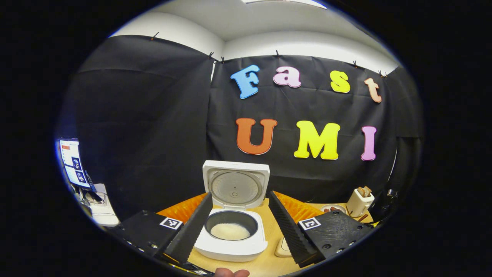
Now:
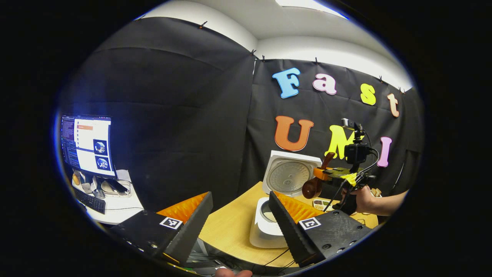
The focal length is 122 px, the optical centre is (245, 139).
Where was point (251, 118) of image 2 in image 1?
[212, 124]
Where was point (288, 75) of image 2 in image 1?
[246, 73]
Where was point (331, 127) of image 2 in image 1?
[298, 123]
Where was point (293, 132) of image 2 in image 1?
[255, 134]
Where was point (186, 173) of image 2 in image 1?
[153, 185]
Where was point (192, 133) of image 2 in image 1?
[151, 146]
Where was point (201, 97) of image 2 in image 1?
[154, 109]
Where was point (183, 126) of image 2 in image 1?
[141, 140]
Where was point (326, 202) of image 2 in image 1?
hidden
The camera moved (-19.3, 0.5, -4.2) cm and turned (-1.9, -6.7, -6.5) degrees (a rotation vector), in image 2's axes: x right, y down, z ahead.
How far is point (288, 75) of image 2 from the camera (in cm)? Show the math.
Same point in image 1: (246, 73)
Lens distortion: too large to triangulate
Estimated depth ≈ 90.4 cm
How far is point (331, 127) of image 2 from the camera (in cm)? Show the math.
Same point in image 1: (298, 123)
Lens distortion: too large to triangulate
Estimated depth ≈ 77.7 cm
